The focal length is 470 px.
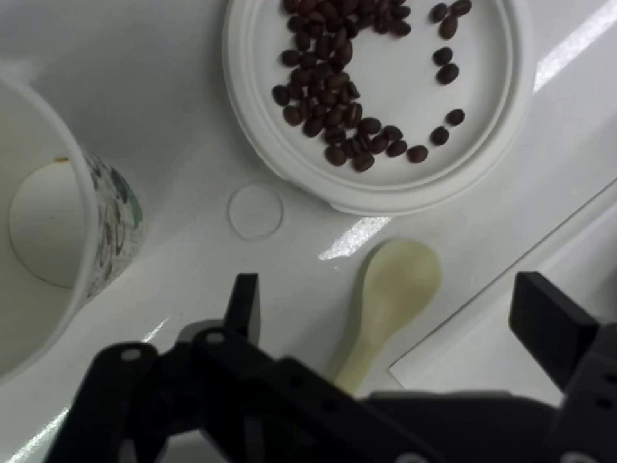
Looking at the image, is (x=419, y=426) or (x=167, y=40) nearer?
(x=419, y=426)

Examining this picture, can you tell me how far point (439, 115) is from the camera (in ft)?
0.785

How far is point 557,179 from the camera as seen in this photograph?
0.809 ft

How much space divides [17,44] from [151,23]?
0.063 meters

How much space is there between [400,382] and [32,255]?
0.618 feet

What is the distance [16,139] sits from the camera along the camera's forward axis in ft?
0.558

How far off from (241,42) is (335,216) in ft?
0.308

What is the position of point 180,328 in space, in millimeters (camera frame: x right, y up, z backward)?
(-63, -48, -232)

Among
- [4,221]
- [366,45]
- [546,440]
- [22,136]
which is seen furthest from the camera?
[366,45]

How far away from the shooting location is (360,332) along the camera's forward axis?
236mm

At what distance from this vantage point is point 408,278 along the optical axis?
23.5 centimetres

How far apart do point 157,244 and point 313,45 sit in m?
0.124

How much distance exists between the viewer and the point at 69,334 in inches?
8.89

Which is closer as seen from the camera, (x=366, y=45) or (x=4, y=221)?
(x=4, y=221)

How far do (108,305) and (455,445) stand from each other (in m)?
0.189

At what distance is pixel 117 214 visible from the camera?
0.152 m

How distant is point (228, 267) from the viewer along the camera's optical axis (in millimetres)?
233

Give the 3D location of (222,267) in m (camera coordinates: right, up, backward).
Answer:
(-0.043, -0.018, -0.232)

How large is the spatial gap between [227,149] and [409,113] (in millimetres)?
93

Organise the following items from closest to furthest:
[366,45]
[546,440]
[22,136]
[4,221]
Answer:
[546,440], [22,136], [4,221], [366,45]

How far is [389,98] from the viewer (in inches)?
9.33

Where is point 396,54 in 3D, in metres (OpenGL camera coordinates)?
(0.044, 0.088, -0.236)
